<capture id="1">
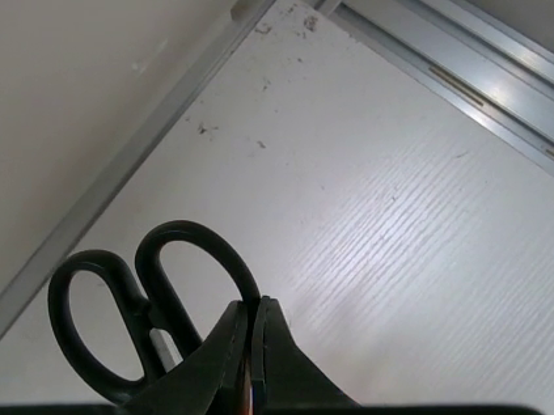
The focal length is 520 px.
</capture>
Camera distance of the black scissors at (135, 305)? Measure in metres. 0.147m
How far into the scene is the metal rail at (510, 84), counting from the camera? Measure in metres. 0.334m
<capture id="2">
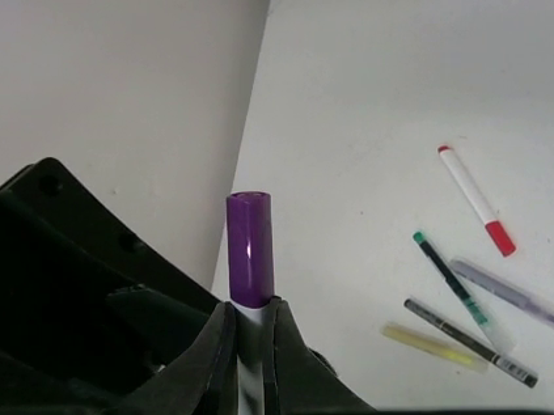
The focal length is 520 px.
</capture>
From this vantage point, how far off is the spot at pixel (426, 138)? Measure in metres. 0.519m
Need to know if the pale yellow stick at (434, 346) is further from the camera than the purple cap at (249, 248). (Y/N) Y
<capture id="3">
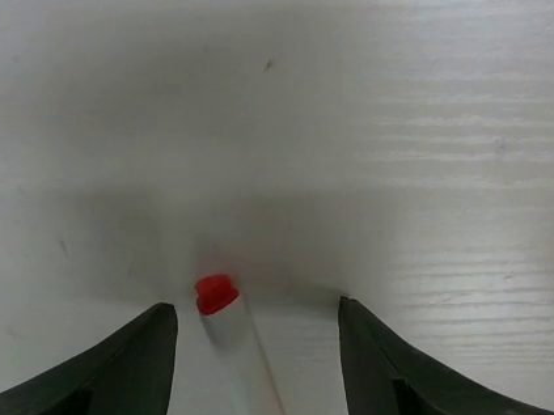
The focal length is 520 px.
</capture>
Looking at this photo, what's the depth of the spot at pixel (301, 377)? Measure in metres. 0.157m
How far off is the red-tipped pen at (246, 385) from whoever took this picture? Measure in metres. 0.160m
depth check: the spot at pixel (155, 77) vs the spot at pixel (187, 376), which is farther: the spot at pixel (187, 376)
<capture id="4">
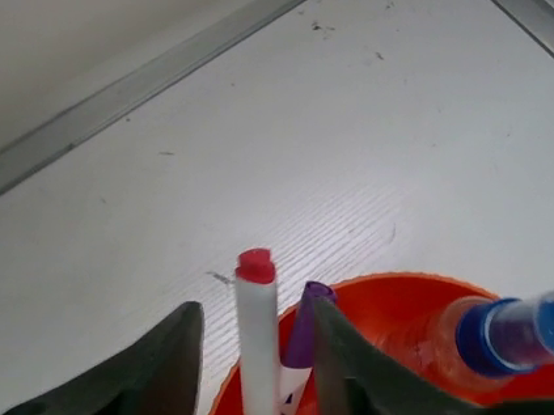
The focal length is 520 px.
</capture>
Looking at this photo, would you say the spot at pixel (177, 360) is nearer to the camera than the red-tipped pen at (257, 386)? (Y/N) Y
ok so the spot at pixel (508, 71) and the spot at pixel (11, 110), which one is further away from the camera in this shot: the spot at pixel (508, 71)
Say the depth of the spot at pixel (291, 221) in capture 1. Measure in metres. 0.336m
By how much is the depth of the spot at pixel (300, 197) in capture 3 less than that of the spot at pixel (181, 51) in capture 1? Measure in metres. 0.242m
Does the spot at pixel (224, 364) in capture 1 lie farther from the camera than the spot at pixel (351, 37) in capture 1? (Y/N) N
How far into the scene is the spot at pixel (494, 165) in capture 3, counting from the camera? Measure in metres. 0.132m
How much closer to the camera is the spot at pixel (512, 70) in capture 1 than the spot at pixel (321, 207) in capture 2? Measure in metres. 0.302m
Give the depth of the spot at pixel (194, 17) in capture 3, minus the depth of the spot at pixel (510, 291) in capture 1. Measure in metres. -0.168m
